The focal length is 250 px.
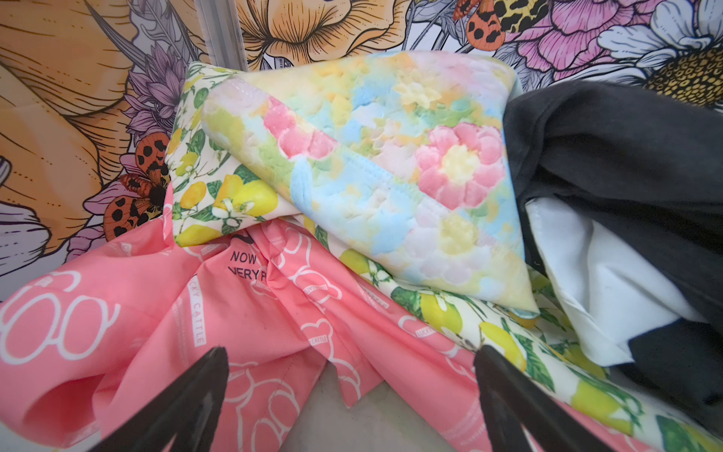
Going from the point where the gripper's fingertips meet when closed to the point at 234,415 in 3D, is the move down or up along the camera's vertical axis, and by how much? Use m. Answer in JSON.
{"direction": "down", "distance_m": 0.045}

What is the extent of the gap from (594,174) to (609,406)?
107 mm

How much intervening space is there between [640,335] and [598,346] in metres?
0.024

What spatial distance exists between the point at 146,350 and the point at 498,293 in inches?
7.15

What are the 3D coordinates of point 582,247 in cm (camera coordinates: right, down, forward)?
(14.2, 1.7, 15.7)

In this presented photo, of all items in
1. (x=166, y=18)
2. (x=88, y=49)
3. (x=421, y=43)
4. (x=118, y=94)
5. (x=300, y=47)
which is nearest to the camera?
(x=88, y=49)

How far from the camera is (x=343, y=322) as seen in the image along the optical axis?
161mm

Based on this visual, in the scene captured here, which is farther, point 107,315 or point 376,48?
point 376,48

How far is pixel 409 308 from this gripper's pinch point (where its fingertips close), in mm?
60

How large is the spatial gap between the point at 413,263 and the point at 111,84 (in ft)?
1.093

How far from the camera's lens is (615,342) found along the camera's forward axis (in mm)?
137

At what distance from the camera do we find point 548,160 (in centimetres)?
14.9

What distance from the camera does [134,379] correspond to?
112mm

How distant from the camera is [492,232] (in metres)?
0.137

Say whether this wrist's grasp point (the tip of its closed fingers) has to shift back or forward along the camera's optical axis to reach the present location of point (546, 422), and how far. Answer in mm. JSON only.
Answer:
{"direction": "back", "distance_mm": 30}

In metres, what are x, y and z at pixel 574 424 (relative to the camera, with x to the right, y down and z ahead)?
(0.054, 0.047, 0.061)

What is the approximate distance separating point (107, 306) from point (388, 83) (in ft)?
0.590

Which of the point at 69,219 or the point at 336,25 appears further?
the point at 336,25

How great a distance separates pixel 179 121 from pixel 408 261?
216mm

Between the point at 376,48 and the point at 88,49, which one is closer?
the point at 88,49

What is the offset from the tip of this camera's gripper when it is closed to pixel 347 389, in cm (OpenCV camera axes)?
(-0.3, 5.1, 6.8)

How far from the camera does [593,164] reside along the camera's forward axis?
133mm

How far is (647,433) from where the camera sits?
0.116 metres

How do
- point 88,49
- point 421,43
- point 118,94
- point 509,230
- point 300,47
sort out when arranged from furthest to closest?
point 300,47
point 421,43
point 118,94
point 88,49
point 509,230

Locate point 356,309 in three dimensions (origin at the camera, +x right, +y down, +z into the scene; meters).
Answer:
(0.002, 0.053, 0.158)

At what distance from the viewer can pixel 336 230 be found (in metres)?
0.136

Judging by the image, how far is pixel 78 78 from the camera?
227mm
